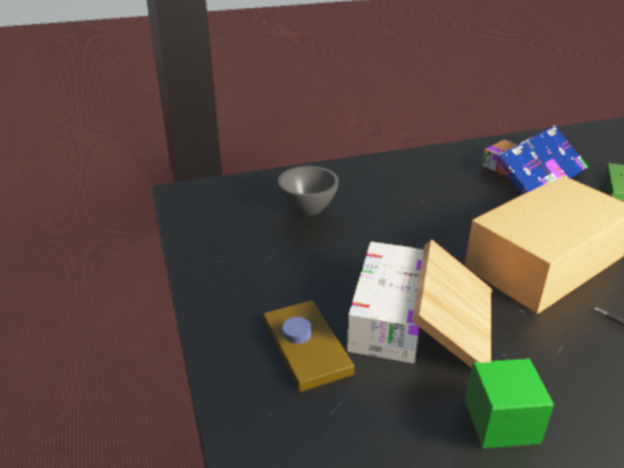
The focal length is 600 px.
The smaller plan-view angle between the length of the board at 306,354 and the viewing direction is 23 deg.
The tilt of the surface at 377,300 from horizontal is 0 deg.
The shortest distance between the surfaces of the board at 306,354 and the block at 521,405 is 4 inches.
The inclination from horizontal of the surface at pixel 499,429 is 90 deg.
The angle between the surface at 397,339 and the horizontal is 90 deg.
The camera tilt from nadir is 56 deg.
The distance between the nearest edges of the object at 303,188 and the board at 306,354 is 7 inches.
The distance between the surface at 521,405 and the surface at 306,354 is 8 inches.
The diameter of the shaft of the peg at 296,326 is 1 inch.
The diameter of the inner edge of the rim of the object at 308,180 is 3 inches.
